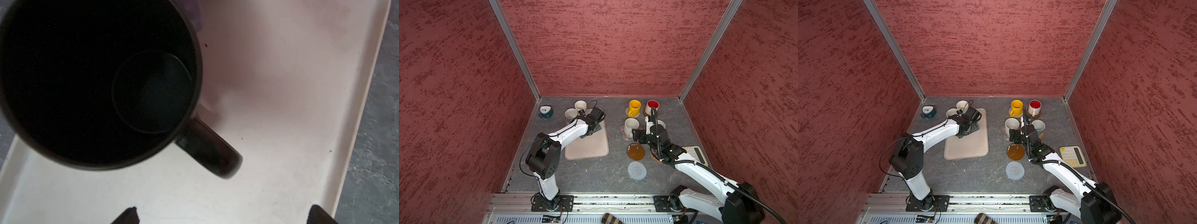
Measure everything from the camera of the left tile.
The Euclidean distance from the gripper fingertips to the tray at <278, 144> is 10.6 centimeters.
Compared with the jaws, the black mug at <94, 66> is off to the left.
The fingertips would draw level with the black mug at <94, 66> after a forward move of 7.4 centimeters.
